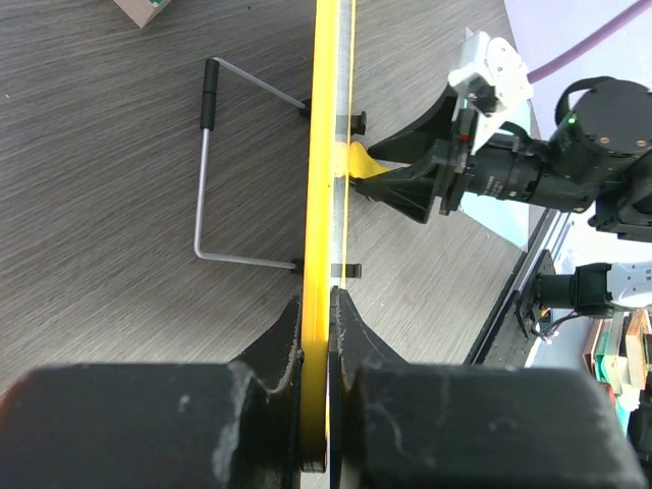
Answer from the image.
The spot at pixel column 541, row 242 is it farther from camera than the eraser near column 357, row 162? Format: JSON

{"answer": true}

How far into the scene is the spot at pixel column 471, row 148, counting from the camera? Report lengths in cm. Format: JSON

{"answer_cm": 31.6}

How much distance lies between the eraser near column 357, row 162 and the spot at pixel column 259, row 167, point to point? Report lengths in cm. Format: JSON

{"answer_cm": 10.6}

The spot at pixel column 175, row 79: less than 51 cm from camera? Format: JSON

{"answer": true}

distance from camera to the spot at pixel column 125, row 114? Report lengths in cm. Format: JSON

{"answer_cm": 26.7}

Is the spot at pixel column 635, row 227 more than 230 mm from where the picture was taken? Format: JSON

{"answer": true}

